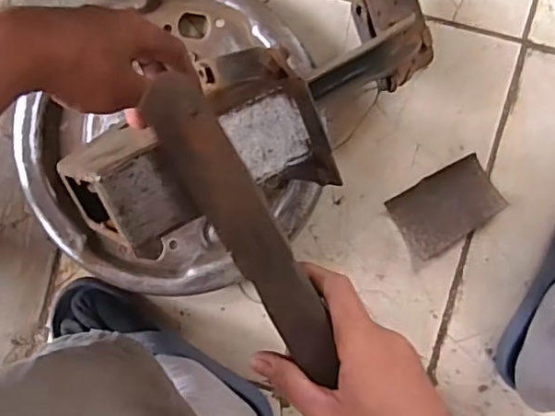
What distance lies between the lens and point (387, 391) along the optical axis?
31.7 centimetres

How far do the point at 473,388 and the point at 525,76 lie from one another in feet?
1.06

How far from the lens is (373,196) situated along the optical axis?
0.61 m

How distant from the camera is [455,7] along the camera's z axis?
583 mm

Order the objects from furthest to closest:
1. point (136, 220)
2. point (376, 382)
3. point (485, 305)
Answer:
point (485, 305)
point (136, 220)
point (376, 382)

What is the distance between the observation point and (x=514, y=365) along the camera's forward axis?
58.7cm

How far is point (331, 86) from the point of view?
0.49 meters

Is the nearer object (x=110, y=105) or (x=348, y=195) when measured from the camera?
(x=110, y=105)

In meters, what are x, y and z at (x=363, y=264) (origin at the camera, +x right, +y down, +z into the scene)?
(0.088, 0.058, 0.614)

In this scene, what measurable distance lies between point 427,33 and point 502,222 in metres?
0.20

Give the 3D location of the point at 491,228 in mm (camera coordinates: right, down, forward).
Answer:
(218, 21, 611)

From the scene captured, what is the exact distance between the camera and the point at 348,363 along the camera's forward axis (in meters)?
0.33

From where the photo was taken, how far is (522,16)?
58.5 centimetres

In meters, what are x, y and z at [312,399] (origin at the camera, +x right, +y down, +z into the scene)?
(0.020, 0.109, 0.338)

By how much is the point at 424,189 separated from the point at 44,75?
40.6cm

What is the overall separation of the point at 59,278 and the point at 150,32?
36.2cm

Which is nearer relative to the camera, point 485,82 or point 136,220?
point 136,220

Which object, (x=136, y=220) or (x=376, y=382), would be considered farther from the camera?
(x=136, y=220)

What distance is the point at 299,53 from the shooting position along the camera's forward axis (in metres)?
0.56

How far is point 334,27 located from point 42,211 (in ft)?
1.11

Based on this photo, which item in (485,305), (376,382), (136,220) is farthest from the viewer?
(485,305)

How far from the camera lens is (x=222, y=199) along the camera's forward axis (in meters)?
0.32

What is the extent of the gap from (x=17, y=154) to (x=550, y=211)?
21.14 inches
